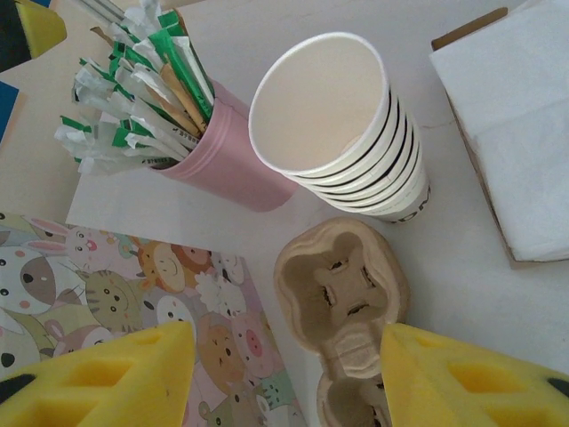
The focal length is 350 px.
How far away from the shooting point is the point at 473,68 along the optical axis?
28.8cm

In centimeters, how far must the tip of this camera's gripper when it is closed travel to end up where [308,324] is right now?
22.0

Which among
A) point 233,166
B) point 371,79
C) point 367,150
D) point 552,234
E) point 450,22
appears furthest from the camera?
point 450,22

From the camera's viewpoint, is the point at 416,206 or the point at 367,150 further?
the point at 416,206

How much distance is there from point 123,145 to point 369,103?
7.12 inches

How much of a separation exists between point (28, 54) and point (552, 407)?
0.34 meters

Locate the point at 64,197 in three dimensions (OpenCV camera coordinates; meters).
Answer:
(-0.472, -0.034, 0.750)

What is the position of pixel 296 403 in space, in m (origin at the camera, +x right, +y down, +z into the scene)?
(0.014, 0.194, 0.355)

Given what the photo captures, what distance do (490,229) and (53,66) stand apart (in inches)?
31.97

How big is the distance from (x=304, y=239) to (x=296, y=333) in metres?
0.08

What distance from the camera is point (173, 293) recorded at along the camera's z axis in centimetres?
30.5

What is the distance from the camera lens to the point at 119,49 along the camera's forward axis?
0.928 ft

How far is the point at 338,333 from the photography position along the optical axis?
0.28 meters

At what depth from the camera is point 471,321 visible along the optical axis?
29.5cm

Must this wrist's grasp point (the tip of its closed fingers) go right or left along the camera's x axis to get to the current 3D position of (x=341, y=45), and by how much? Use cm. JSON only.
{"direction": "right", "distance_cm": 3.3}

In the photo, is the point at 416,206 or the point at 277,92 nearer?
the point at 277,92

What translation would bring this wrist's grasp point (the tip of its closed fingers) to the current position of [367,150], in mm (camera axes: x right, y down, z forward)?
(45, -68, 95)

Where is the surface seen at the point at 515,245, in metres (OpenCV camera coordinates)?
(0.166, 0.023, 0.247)

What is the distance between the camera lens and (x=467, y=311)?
11.76 inches

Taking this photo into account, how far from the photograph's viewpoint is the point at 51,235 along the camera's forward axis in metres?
0.24

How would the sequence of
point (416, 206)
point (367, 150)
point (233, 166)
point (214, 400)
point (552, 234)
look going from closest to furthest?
point (367, 150) → point (552, 234) → point (214, 400) → point (416, 206) → point (233, 166)

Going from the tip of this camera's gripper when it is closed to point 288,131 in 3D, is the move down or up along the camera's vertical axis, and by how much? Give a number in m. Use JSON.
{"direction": "up", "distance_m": 0.092}

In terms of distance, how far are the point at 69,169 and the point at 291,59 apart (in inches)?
27.80

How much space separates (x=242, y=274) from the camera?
0.42m

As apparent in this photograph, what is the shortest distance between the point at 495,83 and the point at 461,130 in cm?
4.3

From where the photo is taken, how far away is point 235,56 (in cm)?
54.0

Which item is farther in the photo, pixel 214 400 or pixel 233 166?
pixel 233 166
